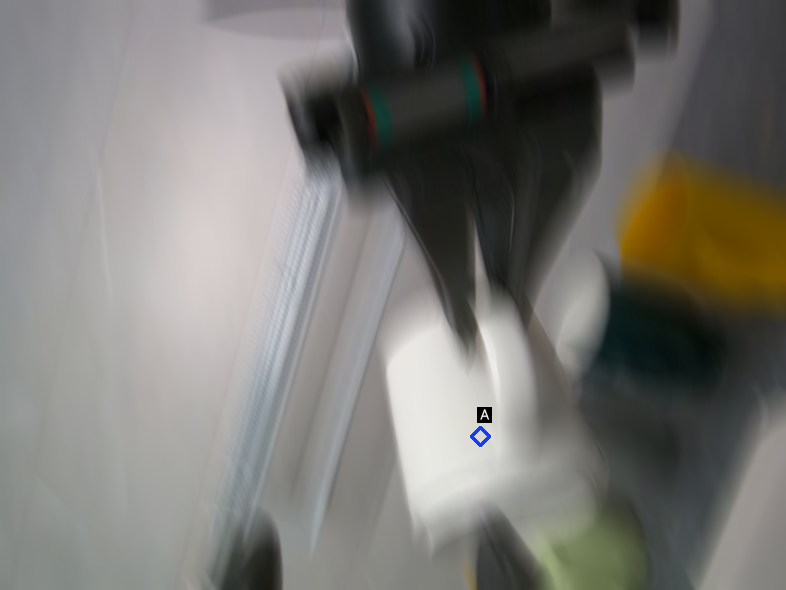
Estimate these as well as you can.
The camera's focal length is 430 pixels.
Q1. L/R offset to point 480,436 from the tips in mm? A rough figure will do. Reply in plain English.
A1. Probably 40 mm right.

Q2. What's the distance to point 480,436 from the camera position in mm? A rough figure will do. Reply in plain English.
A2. The depth is 158 mm.

